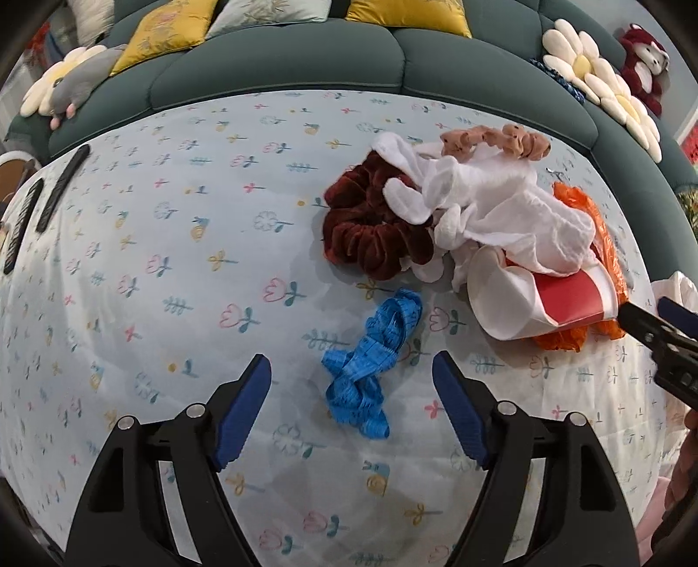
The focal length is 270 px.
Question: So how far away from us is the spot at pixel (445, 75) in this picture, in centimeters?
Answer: It's about 47.8 cm away.

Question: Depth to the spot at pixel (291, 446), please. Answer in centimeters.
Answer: Depth: 11.8 cm.

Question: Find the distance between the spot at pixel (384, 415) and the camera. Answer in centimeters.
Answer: Depth: 12.1 cm.

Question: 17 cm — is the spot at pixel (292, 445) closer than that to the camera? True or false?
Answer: true

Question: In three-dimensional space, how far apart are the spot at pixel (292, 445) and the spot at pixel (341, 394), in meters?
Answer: Just about 0.041 m.

